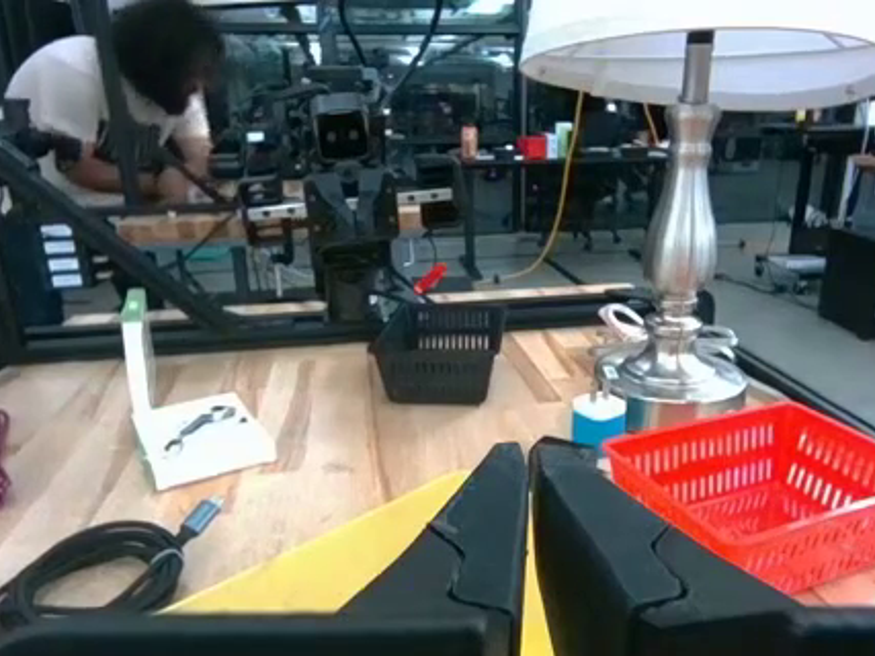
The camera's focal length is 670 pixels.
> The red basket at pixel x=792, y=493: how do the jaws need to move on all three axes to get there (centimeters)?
right 19.9 centimeters, down 17.9 centimeters, forward 28.9 centimeters
